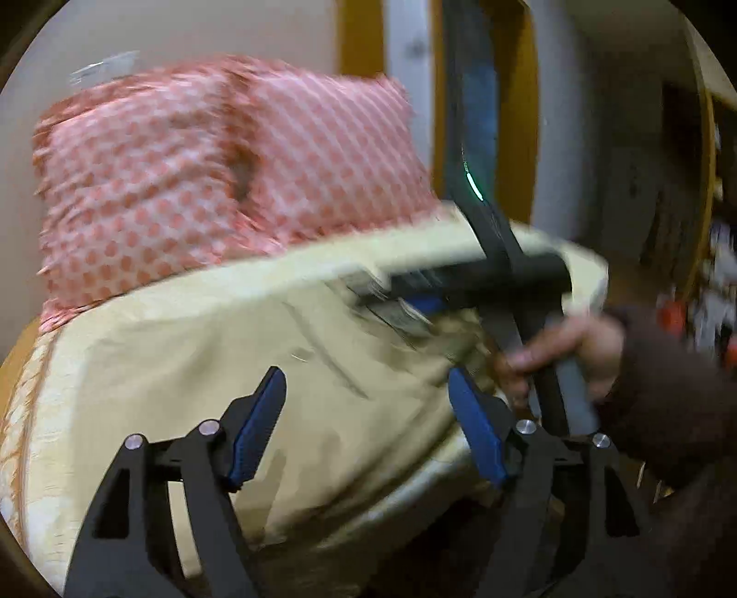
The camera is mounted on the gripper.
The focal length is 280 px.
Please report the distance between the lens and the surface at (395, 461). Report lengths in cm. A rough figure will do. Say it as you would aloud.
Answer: sixteen centimetres
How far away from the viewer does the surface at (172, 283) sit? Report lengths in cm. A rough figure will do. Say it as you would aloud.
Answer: thirty-eight centimetres
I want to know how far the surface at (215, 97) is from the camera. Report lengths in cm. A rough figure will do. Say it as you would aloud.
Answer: thirty-eight centimetres
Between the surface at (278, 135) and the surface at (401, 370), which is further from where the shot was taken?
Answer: the surface at (278, 135)
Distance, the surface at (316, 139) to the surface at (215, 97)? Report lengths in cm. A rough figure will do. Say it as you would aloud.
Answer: twenty-three centimetres
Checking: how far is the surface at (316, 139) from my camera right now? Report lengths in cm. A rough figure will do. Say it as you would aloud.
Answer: forty-seven centimetres
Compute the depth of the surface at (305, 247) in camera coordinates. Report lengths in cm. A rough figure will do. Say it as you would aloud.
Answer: forty-nine centimetres
